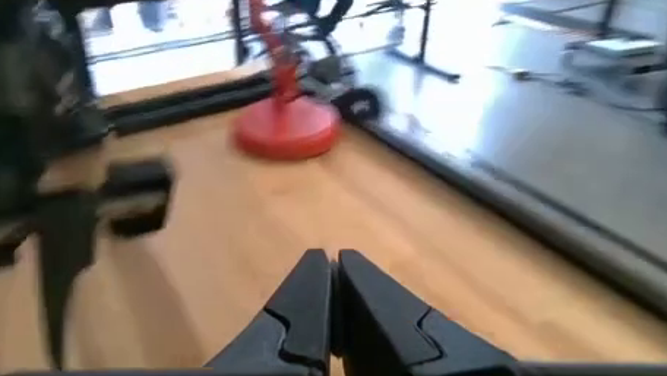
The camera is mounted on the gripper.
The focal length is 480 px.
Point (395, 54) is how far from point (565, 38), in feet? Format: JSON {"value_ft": 4.5}
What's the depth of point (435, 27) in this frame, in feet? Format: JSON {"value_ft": 13.6}
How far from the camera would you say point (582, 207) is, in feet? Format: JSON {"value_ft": 6.6}
